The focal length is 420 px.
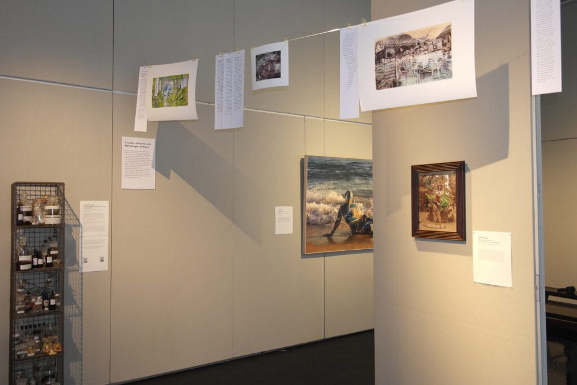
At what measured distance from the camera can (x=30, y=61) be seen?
3725 millimetres

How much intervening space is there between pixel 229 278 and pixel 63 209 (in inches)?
73.0

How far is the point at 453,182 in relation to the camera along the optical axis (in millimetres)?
2600

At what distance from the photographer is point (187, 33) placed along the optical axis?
15.0ft

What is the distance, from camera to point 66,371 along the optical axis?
3.85 m

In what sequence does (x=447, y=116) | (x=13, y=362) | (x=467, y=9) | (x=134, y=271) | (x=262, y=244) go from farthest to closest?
(x=262, y=244)
(x=134, y=271)
(x=13, y=362)
(x=447, y=116)
(x=467, y=9)

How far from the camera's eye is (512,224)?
233cm

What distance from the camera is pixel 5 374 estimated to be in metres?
3.55

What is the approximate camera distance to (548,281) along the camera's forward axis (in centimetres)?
563

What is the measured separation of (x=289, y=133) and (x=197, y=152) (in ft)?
4.15

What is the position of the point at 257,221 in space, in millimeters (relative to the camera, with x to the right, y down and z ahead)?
(-367, 344, 4988)

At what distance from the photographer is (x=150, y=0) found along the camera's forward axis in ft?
14.2

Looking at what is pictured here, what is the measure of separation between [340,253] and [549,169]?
9.79ft

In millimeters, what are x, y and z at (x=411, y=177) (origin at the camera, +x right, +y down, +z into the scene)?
(820, -102, 2842)

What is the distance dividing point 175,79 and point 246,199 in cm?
181

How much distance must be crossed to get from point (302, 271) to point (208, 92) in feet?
8.02

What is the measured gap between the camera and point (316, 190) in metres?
5.40

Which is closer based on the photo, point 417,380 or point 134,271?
point 417,380

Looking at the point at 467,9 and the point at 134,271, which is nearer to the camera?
the point at 467,9

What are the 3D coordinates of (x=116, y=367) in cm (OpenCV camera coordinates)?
(-165, 168, 408)

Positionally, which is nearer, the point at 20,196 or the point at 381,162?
the point at 381,162

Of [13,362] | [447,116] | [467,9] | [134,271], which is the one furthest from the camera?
[134,271]

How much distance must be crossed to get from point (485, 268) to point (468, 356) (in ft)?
1.79
